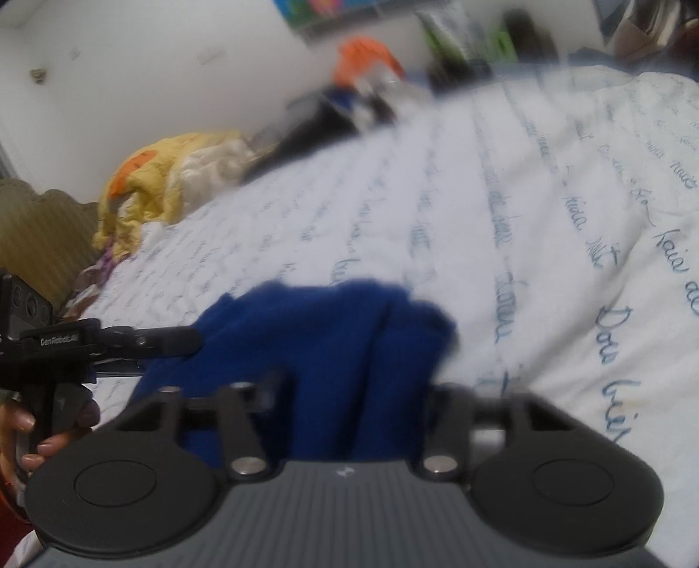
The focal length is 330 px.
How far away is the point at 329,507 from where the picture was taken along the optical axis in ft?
0.149

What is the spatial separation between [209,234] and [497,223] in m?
0.496

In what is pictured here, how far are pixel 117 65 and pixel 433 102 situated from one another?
2.270m

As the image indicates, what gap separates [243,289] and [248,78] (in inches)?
82.53

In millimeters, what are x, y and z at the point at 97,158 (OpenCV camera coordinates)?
(-1849, -1008, 1751)

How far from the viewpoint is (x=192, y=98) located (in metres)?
1.746

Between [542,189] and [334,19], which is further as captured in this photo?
[334,19]

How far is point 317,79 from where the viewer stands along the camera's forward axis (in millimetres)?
1860

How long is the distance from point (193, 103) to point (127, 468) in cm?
238.9

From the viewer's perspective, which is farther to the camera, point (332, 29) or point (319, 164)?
point (332, 29)

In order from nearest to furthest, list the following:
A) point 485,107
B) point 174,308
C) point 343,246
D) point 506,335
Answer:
1. point 506,335
2. point 343,246
3. point 174,308
4. point 485,107

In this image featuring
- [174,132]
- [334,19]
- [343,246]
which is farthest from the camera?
[174,132]

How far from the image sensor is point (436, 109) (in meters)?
0.531

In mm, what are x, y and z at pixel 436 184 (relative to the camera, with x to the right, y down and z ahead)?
(92, -112, 312)

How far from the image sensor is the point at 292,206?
1.490ft

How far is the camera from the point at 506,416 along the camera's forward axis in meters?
0.073

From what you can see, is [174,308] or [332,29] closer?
[174,308]

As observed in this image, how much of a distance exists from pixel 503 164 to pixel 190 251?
51.3 centimetres

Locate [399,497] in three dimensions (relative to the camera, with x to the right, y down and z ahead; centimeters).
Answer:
(0.9, 3.5, 4.8)

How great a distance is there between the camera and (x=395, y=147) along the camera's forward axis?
457 mm

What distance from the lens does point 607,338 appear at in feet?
0.409

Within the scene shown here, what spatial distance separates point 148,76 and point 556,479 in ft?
8.363

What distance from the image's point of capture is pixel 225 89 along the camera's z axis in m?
1.770
